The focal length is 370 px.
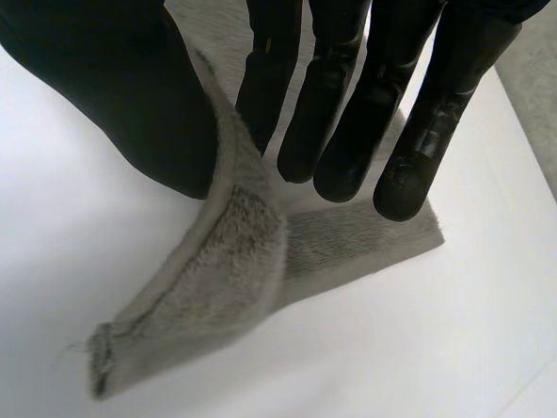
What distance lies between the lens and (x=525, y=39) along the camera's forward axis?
23.74 inches

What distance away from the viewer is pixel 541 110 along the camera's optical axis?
1.970 feet

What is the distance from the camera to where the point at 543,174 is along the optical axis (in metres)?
0.611

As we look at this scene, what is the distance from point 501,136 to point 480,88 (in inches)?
3.41

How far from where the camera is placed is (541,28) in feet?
1.914

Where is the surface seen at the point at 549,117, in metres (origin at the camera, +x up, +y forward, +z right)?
(0.150, 0.593, 0.441)

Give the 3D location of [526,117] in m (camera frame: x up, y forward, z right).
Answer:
(0.156, 0.619, 0.421)

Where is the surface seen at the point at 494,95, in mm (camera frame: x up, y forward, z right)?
(191, 614, 363)

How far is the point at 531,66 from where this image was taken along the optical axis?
602mm

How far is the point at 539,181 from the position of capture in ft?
1.957

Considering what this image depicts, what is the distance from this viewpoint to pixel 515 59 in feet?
2.032

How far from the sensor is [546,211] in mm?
581

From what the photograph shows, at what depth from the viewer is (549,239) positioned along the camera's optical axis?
56.7cm
